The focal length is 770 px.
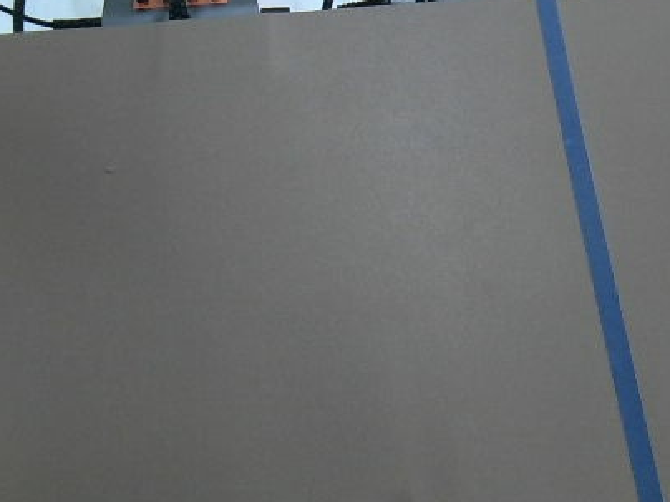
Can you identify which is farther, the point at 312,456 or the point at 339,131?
the point at 339,131

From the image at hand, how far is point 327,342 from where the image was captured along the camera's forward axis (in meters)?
0.325

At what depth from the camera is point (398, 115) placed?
368 mm

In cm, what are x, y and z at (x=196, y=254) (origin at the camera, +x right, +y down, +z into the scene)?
(-6.1, 0.2, 33.9)

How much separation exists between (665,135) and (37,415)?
30.9 centimetres

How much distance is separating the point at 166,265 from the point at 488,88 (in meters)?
0.174

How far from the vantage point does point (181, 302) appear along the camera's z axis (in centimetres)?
33.1

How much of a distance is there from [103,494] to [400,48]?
0.804 ft

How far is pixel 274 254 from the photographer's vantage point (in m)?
0.340

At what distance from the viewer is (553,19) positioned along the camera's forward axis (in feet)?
1.276

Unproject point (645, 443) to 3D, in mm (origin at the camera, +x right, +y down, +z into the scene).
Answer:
(128, 79, 311)

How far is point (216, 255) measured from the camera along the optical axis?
1.113 ft

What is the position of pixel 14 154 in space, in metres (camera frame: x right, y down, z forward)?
(-0.147, -0.044, 0.355)

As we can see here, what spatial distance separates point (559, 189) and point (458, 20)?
4.01 inches

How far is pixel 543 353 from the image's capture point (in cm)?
32.5

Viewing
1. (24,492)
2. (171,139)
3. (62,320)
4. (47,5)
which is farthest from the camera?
(47,5)

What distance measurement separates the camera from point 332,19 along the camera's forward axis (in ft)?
1.269

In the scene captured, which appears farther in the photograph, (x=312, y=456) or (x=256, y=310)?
(x=256, y=310)

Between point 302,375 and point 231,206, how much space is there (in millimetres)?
85

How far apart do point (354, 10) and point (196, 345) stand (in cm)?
18.5

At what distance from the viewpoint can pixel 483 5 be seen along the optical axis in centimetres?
39.2

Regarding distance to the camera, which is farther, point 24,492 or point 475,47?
point 475,47

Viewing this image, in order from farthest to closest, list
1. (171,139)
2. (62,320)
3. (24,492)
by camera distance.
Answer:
(171,139)
(62,320)
(24,492)
